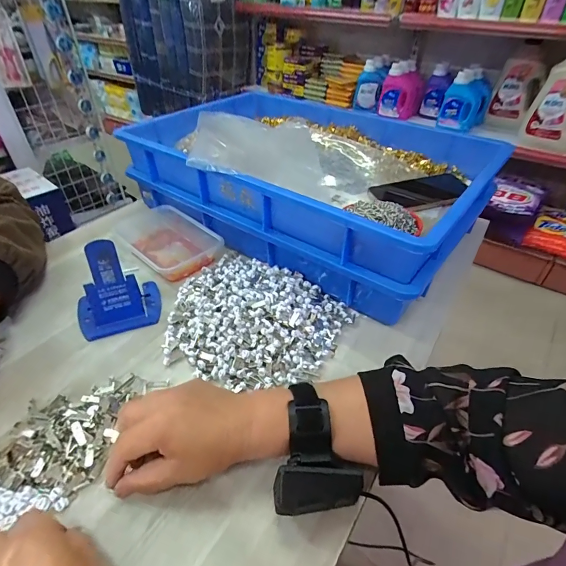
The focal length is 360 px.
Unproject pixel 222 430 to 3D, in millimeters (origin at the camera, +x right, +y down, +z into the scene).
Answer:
(-50, 122, 299)

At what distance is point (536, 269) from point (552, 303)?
14.9cm

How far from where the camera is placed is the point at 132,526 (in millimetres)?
298

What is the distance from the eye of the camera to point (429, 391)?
0.309m

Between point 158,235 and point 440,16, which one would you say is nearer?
point 158,235

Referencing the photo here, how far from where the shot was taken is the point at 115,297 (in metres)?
0.455

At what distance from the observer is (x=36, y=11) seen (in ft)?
4.106

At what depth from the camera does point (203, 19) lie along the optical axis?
6.243ft

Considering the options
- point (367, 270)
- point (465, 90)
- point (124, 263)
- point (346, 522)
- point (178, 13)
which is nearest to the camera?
point (346, 522)

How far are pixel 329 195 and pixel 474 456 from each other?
0.415 meters

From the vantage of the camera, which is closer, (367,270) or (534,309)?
(367,270)

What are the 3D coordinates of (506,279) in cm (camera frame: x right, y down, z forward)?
(93.4, -1.6, 151.8)

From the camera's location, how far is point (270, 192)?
1.472 feet

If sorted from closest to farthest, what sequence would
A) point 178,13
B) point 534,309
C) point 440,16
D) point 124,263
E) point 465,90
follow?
point 124,263 < point 440,16 < point 465,90 < point 534,309 < point 178,13

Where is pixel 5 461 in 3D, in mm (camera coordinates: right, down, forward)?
(-247, 159, 324)

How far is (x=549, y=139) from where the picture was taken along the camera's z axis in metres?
1.204

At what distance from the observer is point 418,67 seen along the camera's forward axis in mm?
1491

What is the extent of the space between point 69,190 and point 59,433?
5.339 feet

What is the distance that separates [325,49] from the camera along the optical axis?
1.811 m

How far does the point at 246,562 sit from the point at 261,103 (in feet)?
2.727

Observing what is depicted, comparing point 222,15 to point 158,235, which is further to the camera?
point 222,15

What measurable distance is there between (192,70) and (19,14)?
3.271ft

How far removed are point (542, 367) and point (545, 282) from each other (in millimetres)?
345
